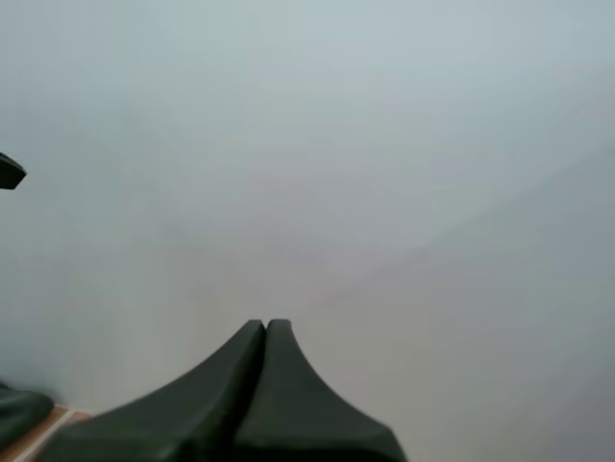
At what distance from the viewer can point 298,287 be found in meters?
0.465

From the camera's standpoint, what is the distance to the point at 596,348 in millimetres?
434

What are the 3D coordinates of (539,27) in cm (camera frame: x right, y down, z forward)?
(22.1, -20.0, 35.5)

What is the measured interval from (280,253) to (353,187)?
0.120 m

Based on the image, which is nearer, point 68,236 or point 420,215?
point 420,215

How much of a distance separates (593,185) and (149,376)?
60.9cm

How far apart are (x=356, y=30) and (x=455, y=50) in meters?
0.102

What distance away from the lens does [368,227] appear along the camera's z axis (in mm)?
431

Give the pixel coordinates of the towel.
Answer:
(18, 410)

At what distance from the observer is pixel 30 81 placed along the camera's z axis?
17.53 inches

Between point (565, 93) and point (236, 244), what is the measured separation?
0.388m

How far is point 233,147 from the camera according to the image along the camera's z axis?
0.429m

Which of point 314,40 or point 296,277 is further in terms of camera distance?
point 296,277

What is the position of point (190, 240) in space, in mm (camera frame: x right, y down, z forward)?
(-150, 7, 470)

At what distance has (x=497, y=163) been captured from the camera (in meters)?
0.391

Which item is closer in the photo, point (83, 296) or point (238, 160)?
point (238, 160)

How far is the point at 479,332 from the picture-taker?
0.448 metres

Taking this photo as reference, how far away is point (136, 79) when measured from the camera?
424 mm
